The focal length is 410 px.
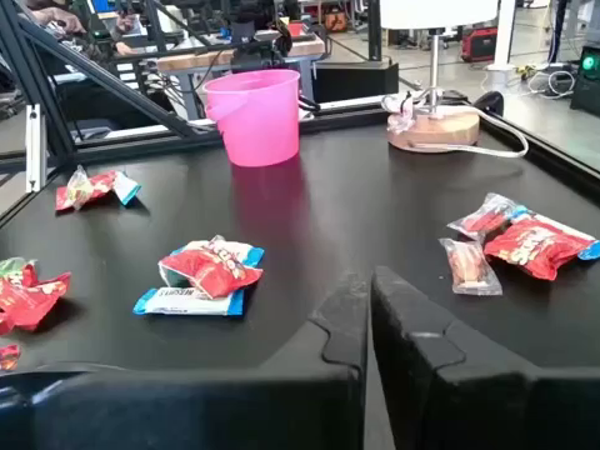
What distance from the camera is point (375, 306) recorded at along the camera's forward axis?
94mm

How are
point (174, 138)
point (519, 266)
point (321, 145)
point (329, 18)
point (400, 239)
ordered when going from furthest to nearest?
point (329, 18), point (174, 138), point (321, 145), point (400, 239), point (519, 266)

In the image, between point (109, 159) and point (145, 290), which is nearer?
point (145, 290)

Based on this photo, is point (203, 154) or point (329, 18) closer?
point (203, 154)

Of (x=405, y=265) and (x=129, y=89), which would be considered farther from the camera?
(x=129, y=89)

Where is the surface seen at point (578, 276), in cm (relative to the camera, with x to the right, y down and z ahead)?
(23.1, 4.3, 32.0)

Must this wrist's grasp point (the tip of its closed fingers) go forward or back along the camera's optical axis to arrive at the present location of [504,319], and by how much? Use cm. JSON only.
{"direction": "forward", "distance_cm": 18.4}

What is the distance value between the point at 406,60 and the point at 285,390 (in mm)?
4971

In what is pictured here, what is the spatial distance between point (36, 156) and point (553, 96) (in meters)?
3.859

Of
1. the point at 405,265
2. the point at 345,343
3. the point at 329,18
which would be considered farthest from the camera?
the point at 329,18

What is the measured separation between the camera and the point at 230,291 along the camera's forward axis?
0.345 m

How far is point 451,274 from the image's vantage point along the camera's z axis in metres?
0.345

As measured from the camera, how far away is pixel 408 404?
0.244 feet

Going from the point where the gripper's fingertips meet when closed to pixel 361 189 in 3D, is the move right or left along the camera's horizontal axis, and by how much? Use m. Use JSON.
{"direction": "right", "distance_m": 0.061}

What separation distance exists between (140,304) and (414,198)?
1.022 ft

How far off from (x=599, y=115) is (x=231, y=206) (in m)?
3.327

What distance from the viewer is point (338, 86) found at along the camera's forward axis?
2.468 meters

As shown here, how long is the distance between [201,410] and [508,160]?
580 millimetres

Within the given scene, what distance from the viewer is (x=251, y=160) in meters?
0.597

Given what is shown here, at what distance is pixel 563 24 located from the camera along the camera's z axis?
3.282 metres

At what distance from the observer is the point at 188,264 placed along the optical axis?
1.168 ft

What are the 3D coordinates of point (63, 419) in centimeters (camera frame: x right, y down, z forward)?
(-2.1, 1.7, 3.7)

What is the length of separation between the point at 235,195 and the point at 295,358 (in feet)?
1.594

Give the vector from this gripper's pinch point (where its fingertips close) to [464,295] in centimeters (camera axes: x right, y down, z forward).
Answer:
(11.6, 3.9, 21.2)

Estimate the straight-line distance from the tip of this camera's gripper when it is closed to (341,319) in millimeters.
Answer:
35

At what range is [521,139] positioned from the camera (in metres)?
0.542

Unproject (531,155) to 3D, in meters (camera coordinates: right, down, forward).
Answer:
(0.315, -0.094, 0.529)
